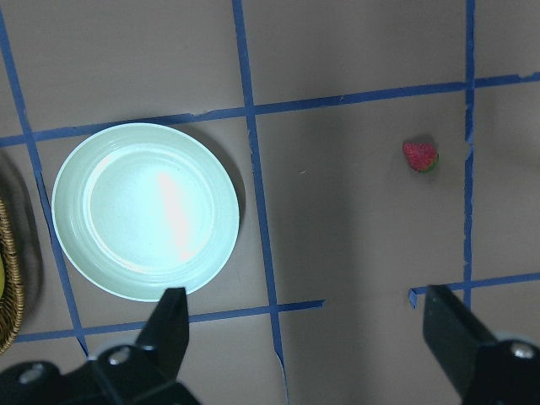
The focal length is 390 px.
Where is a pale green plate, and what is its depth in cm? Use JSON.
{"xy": [145, 202], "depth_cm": 43.7}
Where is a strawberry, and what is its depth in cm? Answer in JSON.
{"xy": [423, 156], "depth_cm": 41.4}
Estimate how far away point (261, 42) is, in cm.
40.7
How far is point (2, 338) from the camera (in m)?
0.442
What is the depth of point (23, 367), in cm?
9.3
